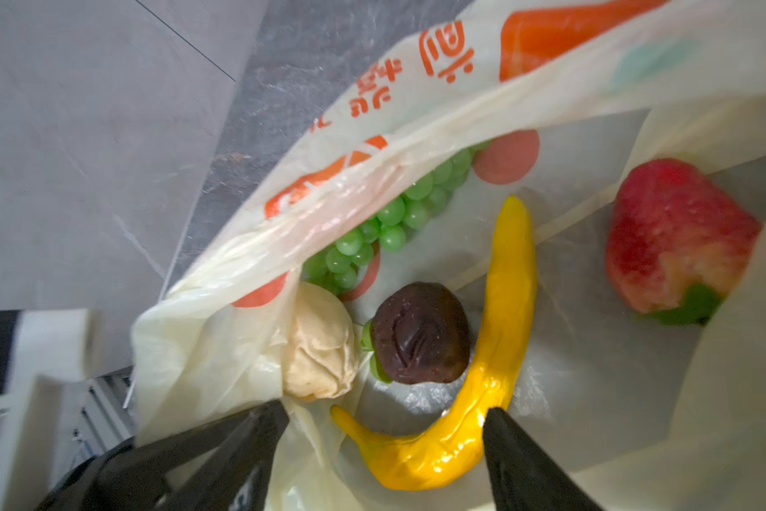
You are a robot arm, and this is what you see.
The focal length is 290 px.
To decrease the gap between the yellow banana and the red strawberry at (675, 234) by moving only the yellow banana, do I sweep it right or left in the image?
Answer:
right
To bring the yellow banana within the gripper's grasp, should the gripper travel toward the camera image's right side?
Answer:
yes
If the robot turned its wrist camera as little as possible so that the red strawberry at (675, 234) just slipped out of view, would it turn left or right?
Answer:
left
